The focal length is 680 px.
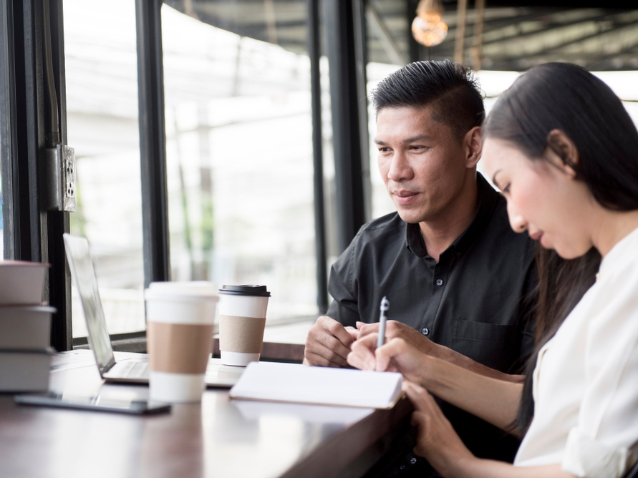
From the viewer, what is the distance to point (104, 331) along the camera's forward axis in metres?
1.23

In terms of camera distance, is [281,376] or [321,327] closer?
[281,376]

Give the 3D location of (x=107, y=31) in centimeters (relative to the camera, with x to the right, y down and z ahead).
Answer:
(-65, -64, 211)

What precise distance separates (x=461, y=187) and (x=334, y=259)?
7.31ft

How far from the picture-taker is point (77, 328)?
187cm

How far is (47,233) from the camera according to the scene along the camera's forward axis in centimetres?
170

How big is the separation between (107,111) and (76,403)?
143 centimetres

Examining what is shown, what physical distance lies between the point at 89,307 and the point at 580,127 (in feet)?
2.69

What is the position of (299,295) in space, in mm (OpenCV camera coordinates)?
(-104, 304, 3678)

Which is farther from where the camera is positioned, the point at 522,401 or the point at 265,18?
the point at 265,18

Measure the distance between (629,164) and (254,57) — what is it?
2541 mm

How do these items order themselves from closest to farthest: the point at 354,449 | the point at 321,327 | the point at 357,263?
the point at 354,449 < the point at 321,327 < the point at 357,263

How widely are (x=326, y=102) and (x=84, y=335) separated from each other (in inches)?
91.0

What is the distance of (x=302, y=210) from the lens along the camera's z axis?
12.0ft

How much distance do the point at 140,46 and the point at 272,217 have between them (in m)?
1.35

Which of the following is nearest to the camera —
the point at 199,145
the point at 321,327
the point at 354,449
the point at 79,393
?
the point at 354,449

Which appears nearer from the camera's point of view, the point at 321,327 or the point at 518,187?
the point at 518,187

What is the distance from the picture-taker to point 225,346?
1394 millimetres

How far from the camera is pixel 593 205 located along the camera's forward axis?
3.29 feet

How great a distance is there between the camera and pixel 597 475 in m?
0.86

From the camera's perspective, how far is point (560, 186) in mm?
1009

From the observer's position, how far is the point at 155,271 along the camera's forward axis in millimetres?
2265

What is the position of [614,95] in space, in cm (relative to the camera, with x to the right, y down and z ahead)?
(45, -22, 103)
